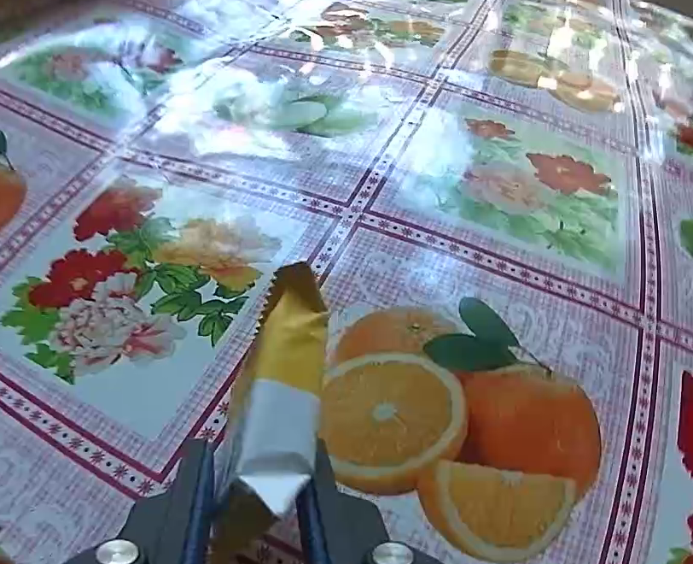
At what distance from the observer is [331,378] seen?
154mm

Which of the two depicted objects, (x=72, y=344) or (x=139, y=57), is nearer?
(x=72, y=344)

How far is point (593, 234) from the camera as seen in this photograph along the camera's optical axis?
20.1 cm

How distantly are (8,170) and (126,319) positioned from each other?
11.7 centimetres

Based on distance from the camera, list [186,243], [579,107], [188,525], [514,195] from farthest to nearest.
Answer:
[579,107]
[514,195]
[186,243]
[188,525]

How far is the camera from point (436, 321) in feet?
0.555

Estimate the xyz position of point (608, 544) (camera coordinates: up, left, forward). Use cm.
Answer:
(-6.9, -7.6, 12.0)

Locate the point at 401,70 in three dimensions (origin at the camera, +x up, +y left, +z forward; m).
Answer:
(0.121, -0.035, 0.286)

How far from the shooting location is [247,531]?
9.6 centimetres

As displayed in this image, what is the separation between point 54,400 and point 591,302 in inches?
7.34

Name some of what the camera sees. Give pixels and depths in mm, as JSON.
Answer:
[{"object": "yellow snack packet", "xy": [276, 394], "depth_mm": 102}]

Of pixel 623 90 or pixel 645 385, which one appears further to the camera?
pixel 623 90

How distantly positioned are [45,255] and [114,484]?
4.16 inches

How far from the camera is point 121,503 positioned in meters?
0.124

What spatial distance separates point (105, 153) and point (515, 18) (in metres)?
0.330

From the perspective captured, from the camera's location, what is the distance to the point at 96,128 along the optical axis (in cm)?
23.7

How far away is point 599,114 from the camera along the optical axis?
0.887 feet

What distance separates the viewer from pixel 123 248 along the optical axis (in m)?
0.189
